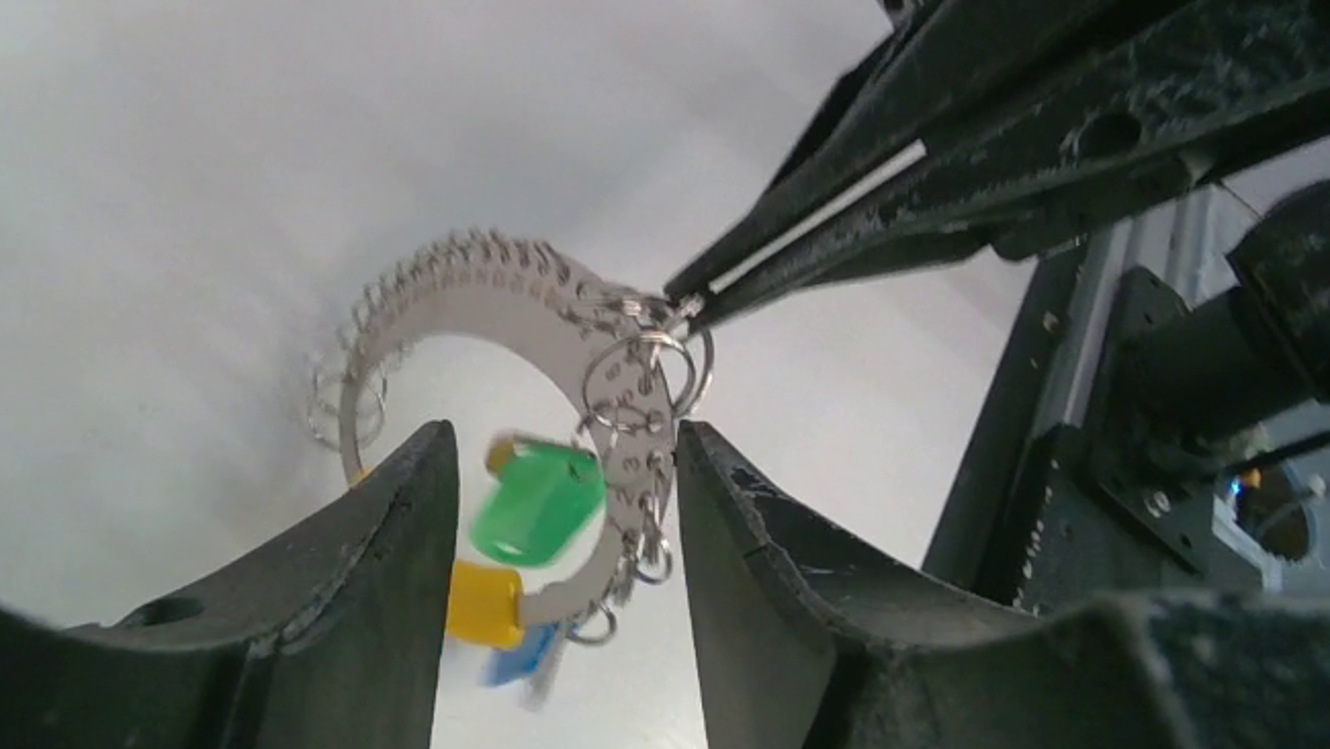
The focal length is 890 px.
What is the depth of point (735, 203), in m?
0.41
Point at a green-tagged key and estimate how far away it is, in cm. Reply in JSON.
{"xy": [549, 496], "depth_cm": 18.8}
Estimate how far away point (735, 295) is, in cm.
17.2
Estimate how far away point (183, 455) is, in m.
0.25
